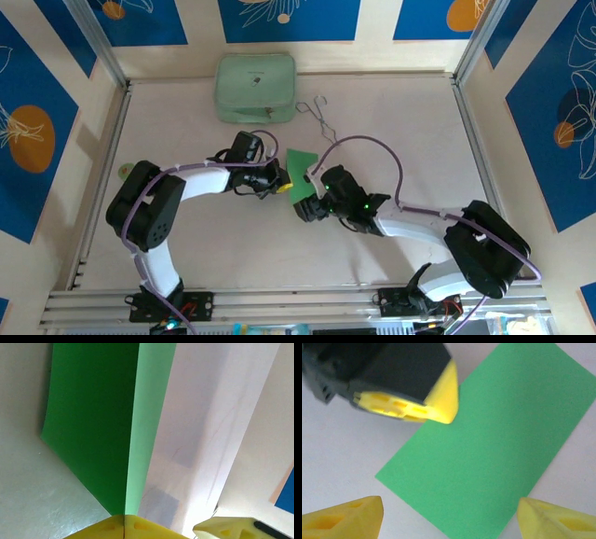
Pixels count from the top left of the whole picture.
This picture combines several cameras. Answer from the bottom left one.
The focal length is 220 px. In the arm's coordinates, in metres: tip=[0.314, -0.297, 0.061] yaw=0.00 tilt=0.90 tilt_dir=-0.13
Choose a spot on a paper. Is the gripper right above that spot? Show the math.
Paper: at (98, 412)
Going straight down, the gripper lands at: (61, 485)
Gap right in the image ≈ 0.001 m
Gap up in the image ≈ 0.049 m
Image right, in the arm's axes = (cos(yaw), sin(yaw)) = (cos(0.00), sin(0.00)) = (1.000, 0.000)
Image up, in the arm's axes = (-sin(yaw), cos(yaw)) = (0.000, 1.000)
Move = gap right · image right + gap up · image up = 0.001 · (1.000, 0.000) + 0.049 · (0.000, 1.000) = (0.001, 0.049) m
New position = tip + move = (0.314, -0.297) + (0.001, 0.049) = (0.315, -0.248) m
Distance to move = √(0.001² + 0.049²) = 0.049 m
Lined up (within 0.02 m)? 0.049 ≥ 0.02, so no
